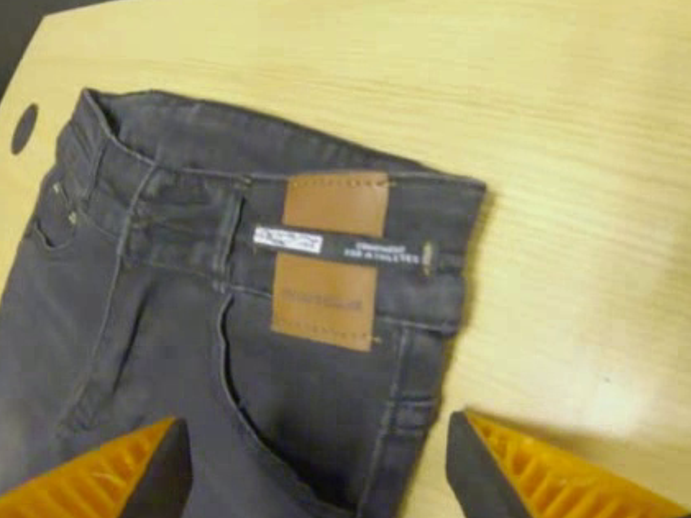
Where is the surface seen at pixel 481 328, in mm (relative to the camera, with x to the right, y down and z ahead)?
(39, 23, 147)

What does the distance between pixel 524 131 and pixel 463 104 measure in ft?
0.077

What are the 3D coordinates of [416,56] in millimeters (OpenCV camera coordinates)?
(26, -79, 169)

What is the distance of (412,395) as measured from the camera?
154 millimetres

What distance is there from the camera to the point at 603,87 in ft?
0.440

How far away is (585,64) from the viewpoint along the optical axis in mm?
137

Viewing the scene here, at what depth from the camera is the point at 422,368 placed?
6.04 inches

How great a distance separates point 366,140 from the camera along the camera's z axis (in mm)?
176

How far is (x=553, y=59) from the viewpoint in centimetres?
14.3

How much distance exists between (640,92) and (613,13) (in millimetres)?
32

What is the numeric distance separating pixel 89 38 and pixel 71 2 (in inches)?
7.65

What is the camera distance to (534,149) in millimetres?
145

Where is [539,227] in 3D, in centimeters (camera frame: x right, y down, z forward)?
(5.5, -0.9, 14.2)

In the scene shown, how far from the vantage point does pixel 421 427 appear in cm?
15.2

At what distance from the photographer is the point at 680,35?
0.121m
